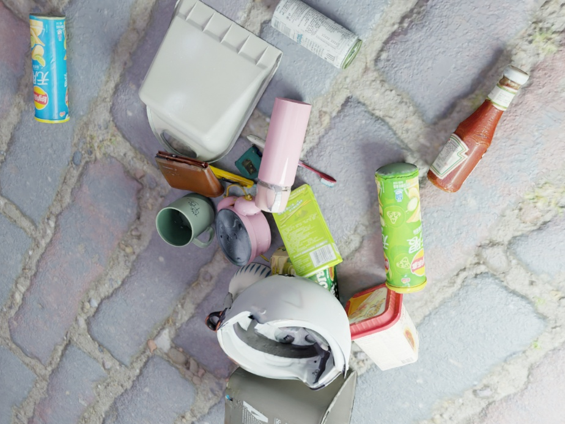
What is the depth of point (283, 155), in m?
0.95
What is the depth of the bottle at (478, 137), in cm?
86.5
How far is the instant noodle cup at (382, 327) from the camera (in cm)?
103.0
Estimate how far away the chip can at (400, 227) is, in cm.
96.3
